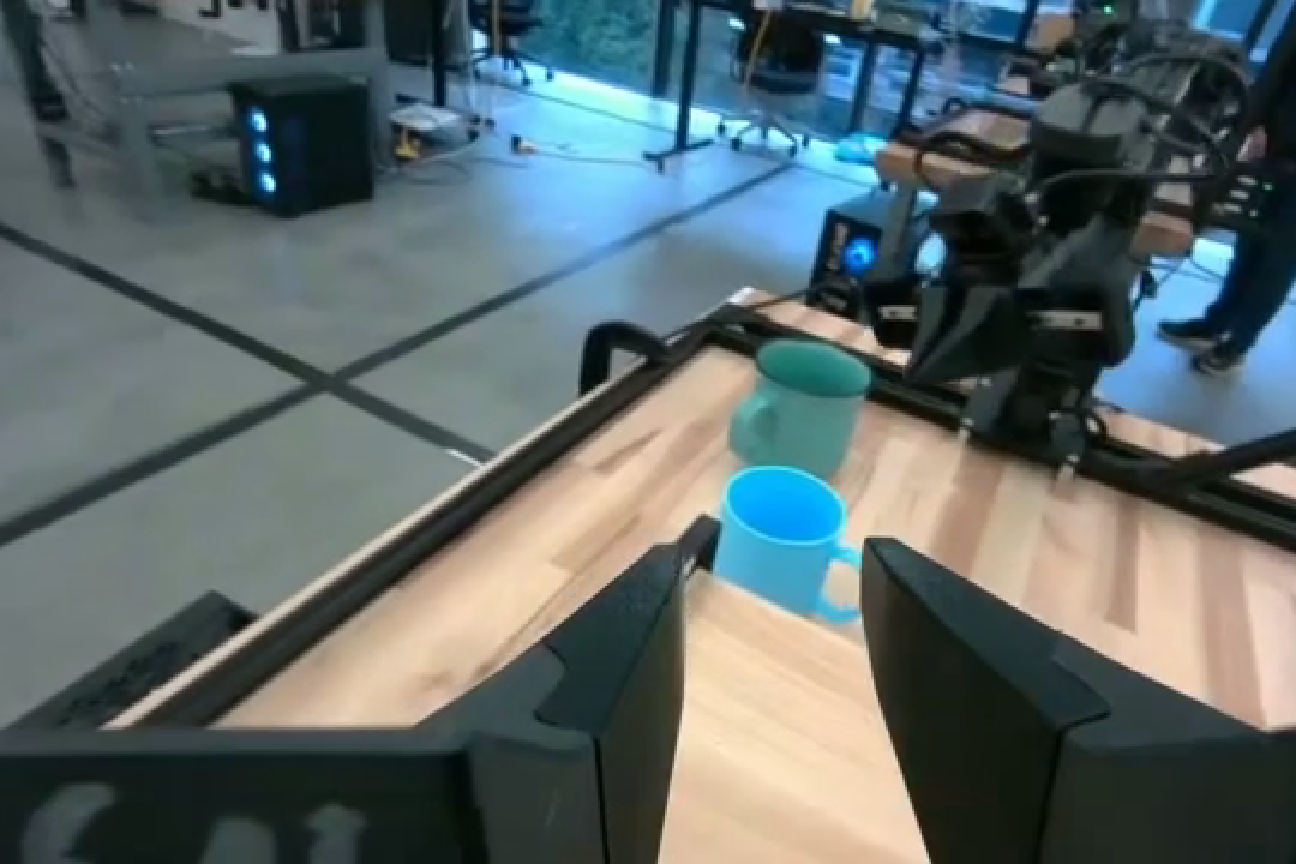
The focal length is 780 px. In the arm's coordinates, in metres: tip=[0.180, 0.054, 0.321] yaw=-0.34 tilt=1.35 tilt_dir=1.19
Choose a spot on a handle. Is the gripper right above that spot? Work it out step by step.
Handle: at (843, 553)
Spot straight below the gripper: below the picture
Error right in the picture ≈ 0.136 m
Error up in the picture ≈ 0.325 m
Picture right, in the arm's axes = (cos(yaw), sin(yaw)) = (cos(-0.34), sin(-0.34)) = (0.943, -0.333)
Picture up, in the arm's axes = (-sin(yaw), cos(yaw)) = (0.333, 0.943)
Move = error right · picture right + error up · picture up = 0.136 · (0.943, -0.333) + 0.325 · (0.333, 0.943) = (0.236, 0.261) m
New position = tip + move = (0.180, 0.054) + (0.236, 0.261) = (0.416, 0.315) m
Length of the move = √(0.236² + 0.261²) = 0.352 m
Lined up (within 0.02 m)? 0.352 ≥ 0.02, so no
